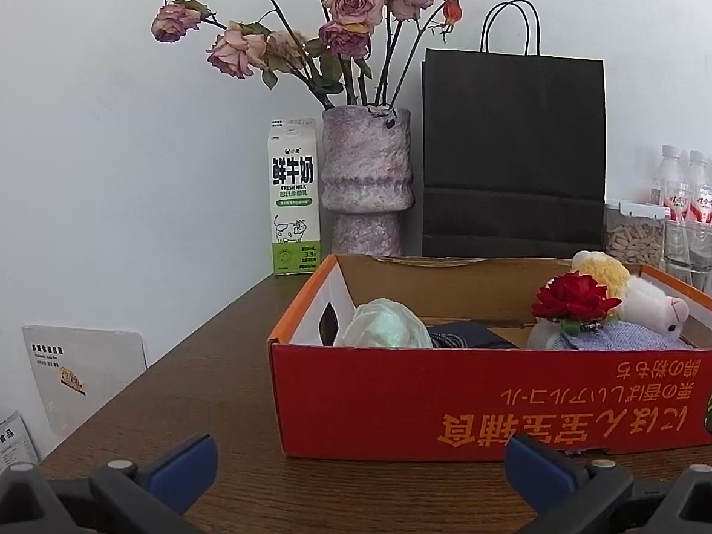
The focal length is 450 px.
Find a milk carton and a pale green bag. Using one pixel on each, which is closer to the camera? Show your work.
Milk carton: pixel (294, 196), depth ≈ 63.2 cm
Pale green bag: pixel (384, 323), depth ≈ 26.7 cm
Compare the depths: 26.7 < 63.2
Answer: pale green bag
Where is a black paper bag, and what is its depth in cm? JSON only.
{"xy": [514, 157], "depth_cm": 55.4}
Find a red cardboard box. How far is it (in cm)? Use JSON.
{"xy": [487, 405], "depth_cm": 22.2}
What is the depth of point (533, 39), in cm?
57.4
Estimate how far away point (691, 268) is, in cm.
50.6
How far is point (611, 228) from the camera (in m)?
0.560
